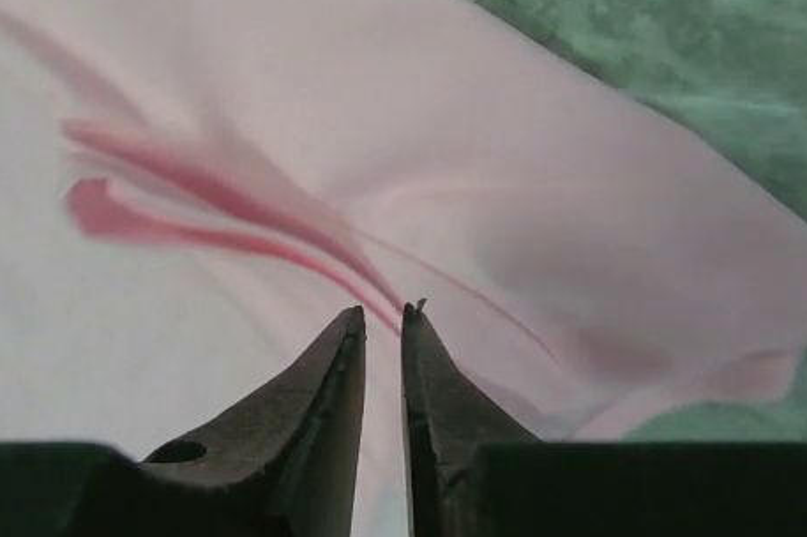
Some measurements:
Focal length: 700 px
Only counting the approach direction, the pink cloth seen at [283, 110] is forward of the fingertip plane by 72 mm.
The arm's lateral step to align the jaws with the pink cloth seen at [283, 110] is 30 mm to the left.
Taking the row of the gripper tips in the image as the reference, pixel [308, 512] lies below it.
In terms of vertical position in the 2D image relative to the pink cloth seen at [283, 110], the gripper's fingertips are further down.
